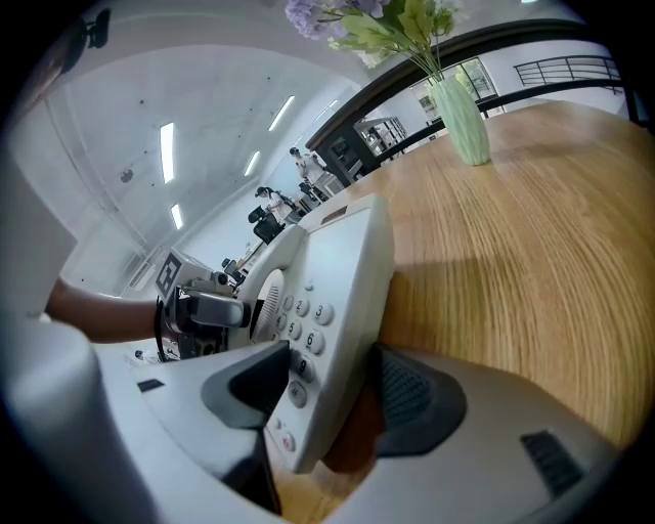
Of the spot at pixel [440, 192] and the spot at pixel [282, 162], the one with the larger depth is the spot at pixel [282, 162].
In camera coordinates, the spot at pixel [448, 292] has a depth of 3.9 inches.
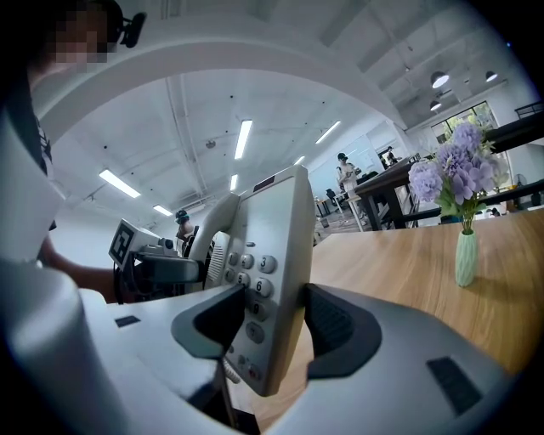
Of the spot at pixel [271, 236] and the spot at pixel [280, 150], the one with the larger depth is the spot at pixel [280, 150].
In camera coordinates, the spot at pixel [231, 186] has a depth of 185.9 inches.
